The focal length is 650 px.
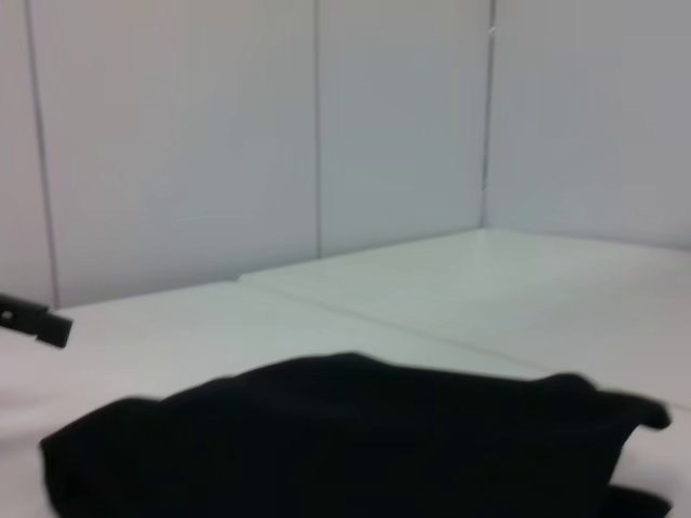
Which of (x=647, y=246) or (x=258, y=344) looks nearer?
(x=258, y=344)

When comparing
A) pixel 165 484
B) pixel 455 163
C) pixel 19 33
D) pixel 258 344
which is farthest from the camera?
pixel 455 163

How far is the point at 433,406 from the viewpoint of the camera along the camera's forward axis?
471 mm

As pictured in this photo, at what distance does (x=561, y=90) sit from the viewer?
3.839 feet

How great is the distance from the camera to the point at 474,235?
1.249m

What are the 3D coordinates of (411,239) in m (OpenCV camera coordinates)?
(0.111, -0.039, 1.213)

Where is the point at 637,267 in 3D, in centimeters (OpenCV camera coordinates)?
(41.0, 1.0, 94.7)

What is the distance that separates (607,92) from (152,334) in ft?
2.794

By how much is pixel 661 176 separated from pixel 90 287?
2.914ft

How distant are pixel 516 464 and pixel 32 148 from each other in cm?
67.8

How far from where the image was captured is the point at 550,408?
0.443 metres

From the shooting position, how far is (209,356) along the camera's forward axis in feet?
1.994

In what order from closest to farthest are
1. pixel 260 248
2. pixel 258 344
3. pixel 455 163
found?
pixel 258 344
pixel 260 248
pixel 455 163

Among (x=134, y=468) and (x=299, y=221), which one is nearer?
(x=134, y=468)

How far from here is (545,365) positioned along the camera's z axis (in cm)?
56.3

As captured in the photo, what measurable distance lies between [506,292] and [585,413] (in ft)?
1.295

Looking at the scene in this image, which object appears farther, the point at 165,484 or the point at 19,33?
the point at 19,33

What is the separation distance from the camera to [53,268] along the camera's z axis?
827 millimetres

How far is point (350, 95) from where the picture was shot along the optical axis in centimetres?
106.7

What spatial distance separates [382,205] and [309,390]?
2.260ft

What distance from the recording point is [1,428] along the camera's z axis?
469 mm

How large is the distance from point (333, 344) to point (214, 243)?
39.1 centimetres

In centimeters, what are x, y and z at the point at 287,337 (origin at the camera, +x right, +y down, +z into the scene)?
(-6.5, 7.8, 65.7)
